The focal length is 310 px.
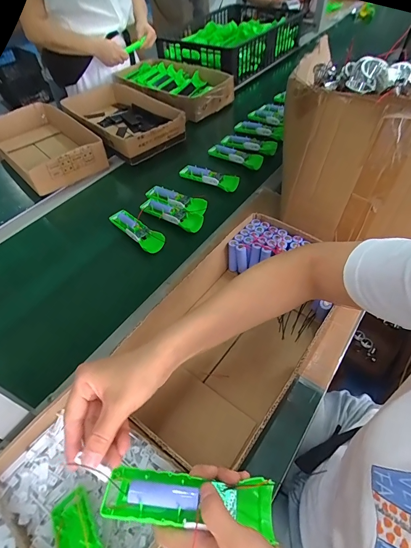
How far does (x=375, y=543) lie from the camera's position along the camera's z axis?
0.253 m

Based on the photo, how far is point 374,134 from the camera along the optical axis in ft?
1.548

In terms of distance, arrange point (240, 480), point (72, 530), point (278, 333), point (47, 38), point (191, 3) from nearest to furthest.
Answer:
point (240, 480)
point (72, 530)
point (278, 333)
point (47, 38)
point (191, 3)

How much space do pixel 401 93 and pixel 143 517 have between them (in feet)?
1.901

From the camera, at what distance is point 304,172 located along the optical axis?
0.568 metres

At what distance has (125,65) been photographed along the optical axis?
103.7 centimetres

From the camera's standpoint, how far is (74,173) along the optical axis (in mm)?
794

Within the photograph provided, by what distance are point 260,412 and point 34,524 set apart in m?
0.302

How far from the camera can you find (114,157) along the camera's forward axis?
2.845 ft

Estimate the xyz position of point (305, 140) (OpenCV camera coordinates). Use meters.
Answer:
(0.167, -0.221, 0.524)

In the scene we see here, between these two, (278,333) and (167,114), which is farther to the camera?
(167,114)

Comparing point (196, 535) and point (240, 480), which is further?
point (240, 480)

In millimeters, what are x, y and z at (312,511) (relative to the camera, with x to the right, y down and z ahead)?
(153, 338, 449)

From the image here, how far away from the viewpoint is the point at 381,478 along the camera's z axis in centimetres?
26.3

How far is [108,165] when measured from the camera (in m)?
0.841

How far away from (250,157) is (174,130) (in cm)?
21.8

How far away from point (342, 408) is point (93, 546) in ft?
1.399

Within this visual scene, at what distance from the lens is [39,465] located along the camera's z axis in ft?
1.282

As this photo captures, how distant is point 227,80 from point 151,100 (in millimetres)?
235

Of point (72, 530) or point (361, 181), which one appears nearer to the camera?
point (72, 530)

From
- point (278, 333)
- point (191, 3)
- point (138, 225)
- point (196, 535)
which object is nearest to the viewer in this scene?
point (196, 535)

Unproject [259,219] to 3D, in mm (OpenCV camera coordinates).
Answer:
(102, -103, 595)

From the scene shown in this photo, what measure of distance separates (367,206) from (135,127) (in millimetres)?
714
